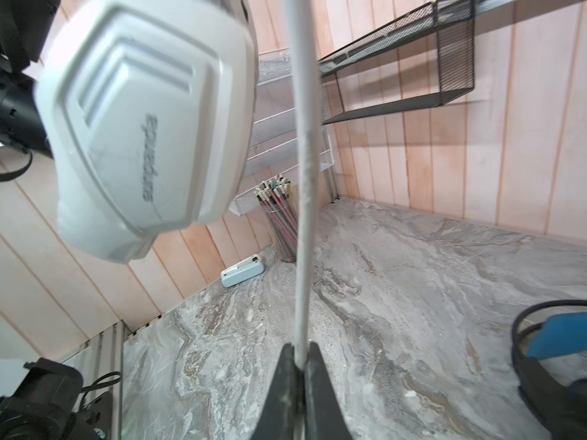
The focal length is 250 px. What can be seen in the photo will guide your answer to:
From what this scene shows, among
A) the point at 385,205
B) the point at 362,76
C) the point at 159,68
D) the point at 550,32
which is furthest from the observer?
the point at 385,205

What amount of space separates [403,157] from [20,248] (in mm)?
881

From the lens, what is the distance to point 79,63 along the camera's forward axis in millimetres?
83

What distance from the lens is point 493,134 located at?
461 mm

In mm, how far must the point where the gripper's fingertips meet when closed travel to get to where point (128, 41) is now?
117

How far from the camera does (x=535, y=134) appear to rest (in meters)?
0.415

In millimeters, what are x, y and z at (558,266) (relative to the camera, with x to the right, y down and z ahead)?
(412, 68, 374)

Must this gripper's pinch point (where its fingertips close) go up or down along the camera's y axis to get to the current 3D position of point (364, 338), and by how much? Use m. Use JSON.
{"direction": "down", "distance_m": 0.123}

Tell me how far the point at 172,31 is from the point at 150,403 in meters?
0.503

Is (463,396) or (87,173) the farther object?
(463,396)

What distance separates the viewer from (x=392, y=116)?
0.615m

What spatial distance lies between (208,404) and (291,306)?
0.634ft

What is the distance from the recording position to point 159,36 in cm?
8.0

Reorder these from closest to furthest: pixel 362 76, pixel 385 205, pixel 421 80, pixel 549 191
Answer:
pixel 549 191 → pixel 421 80 → pixel 362 76 → pixel 385 205

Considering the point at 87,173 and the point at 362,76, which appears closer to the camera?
the point at 87,173

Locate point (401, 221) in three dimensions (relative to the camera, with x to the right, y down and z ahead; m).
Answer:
(0.271, 0.004, 0.610)

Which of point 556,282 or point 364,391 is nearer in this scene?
point 364,391

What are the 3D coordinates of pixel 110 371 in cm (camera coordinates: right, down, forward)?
(-35.6, 27.8, 49.5)

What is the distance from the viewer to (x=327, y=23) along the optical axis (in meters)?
0.646

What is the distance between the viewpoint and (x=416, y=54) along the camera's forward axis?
512mm

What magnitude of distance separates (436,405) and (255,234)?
605 millimetres

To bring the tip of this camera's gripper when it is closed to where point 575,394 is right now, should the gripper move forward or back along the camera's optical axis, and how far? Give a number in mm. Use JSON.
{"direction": "forward", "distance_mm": 96}

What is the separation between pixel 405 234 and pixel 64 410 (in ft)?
2.046

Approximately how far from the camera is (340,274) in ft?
1.698

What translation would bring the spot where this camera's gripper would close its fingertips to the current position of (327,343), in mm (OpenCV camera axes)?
(53, 135, 296)

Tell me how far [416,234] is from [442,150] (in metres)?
0.191

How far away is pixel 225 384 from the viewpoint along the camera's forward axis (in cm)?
39.2
